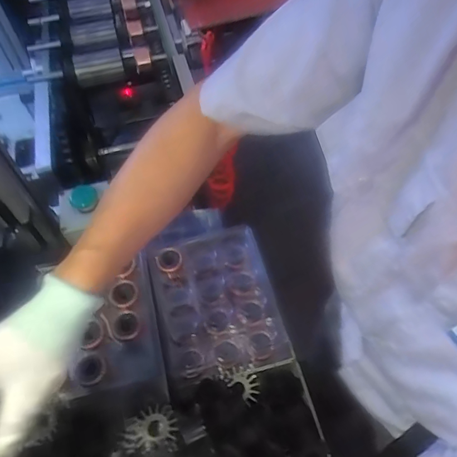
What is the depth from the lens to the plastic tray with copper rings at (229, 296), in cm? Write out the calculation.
Edge pixels: (224, 229), (257, 368)
True size across the line of sight ~ 19.3 cm
Size in pixels = sqrt((257 - 224)**2 + (368 - 229)**2) = 143 px
Focal length ~ 410 px
Distance = focal length * true size / size in pixels = 410 * 19.3 / 143 = 55.3 cm
